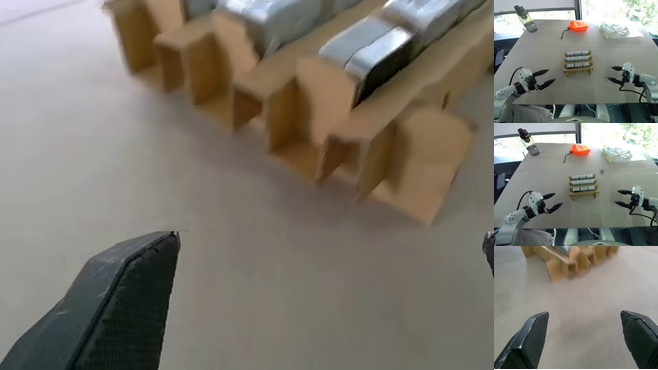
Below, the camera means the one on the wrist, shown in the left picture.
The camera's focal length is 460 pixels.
Does the spot at <452, 145> or the cameras located at <279, 5> sit farther from the camera? Answer in a sentence.
Answer:
The more distant is the cameras located at <279, 5>.
The tray located at <405, 156> closer than 14 inches to the lens?
Answer:
yep
What is the distance between the camera and the spot at <400, 86> (inches)? Round it. Tell me briefly.
Answer:
Roughly 7 inches from the viewpoint.
